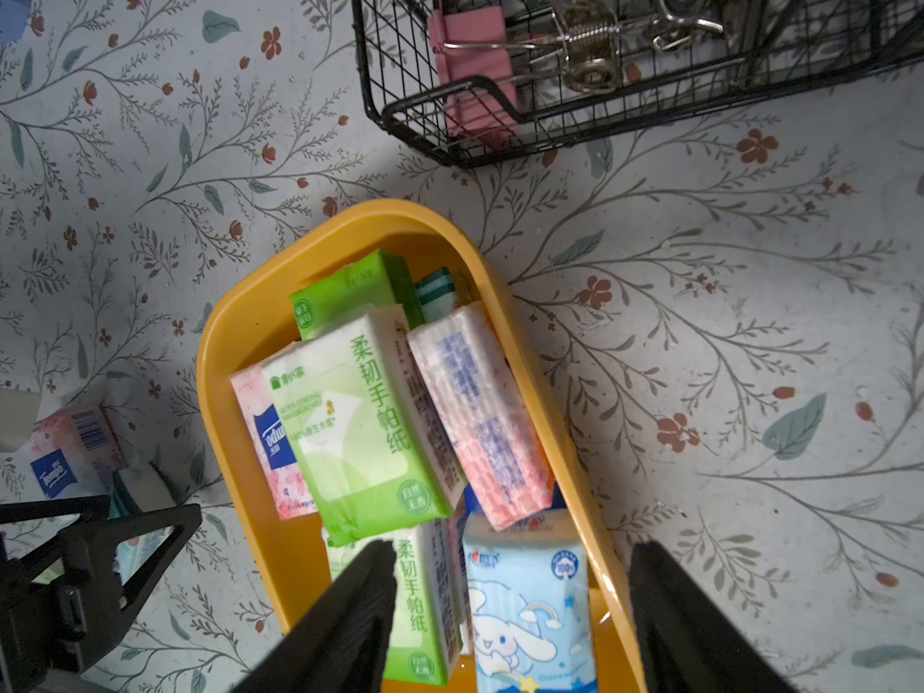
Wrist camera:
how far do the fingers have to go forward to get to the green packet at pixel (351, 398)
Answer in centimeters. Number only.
7.0
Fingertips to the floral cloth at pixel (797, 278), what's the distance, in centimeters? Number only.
16.9
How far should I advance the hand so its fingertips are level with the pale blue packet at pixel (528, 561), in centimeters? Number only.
4.1
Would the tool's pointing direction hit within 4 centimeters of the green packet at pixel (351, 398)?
no
